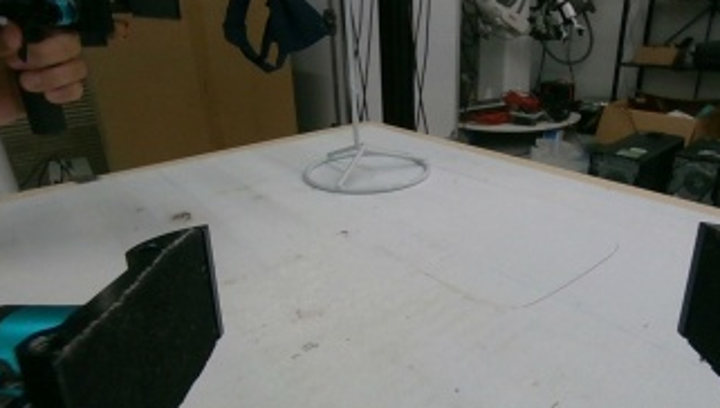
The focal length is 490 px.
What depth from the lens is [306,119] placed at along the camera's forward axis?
2.611 meters

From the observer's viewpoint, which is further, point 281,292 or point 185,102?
point 185,102

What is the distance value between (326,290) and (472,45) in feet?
10.021

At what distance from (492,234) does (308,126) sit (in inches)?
90.95

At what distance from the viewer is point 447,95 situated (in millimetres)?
2613

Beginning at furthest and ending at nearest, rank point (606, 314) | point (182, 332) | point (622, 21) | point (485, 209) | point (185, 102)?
point (622, 21) > point (185, 102) > point (485, 209) > point (606, 314) > point (182, 332)

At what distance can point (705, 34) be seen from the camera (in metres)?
2.763

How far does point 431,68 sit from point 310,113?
66.1 centimetres

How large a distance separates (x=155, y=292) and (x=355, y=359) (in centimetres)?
19.4

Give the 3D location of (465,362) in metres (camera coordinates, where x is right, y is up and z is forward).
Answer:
(0.054, -0.081, 0.245)

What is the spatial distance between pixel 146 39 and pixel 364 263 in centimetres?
167.2

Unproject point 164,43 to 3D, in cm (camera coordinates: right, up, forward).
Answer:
(-67.0, 55.3, 175.8)

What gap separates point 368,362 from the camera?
0.251 meters

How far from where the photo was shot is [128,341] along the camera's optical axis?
6.6 centimetres

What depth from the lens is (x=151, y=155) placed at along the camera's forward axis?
6.096ft

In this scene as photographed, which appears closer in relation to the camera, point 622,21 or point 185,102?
point 185,102

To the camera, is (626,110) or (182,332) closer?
(182,332)

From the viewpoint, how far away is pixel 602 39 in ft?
10.479

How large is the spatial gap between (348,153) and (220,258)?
25.3 centimetres

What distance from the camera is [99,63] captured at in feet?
5.574

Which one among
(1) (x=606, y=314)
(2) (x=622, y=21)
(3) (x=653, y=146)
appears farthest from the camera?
(2) (x=622, y=21)

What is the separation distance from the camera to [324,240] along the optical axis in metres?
0.389

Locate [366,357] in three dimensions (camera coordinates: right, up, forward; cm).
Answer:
(0.4, -8.1, 25.4)
